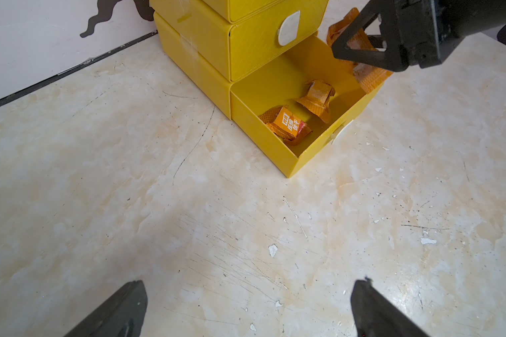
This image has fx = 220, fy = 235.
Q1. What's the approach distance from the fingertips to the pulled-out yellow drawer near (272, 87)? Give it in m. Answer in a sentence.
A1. In the gripper's forward direction, the gap from the tips to the pulled-out yellow drawer near (272, 87) measures 0.351m.

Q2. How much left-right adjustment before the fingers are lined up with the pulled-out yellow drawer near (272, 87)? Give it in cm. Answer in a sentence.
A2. The left/right displacement of the pulled-out yellow drawer near (272, 87) relative to the tool tip is 5.3cm to the right.

